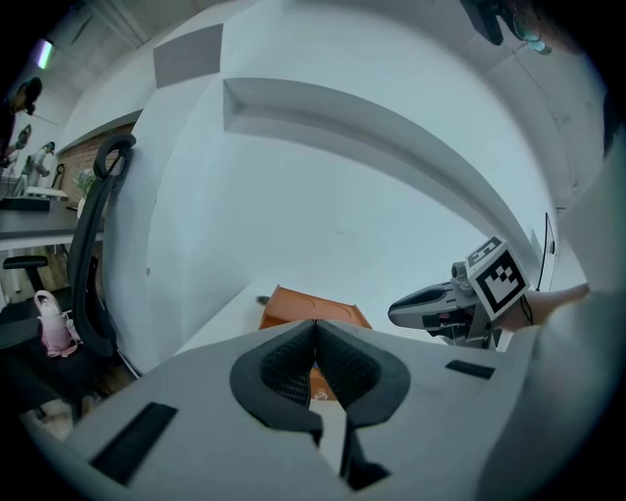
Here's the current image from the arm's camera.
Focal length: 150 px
In camera coordinates, the point at (258,290) has a depth of 0.552m.
Along the camera's viewing axis, the point at (314,295) is 0.589m out.
The direct distance between the point at (367,268) and the point at (329,175) works out to 0.413m.
Seen from the camera, the point at (416,170) lies at a depth of 0.575m.
In this image, the depth of the point at (201,290) is roughly 0.560m.
The picture puts the point at (329,175) at a depth of 0.556m.
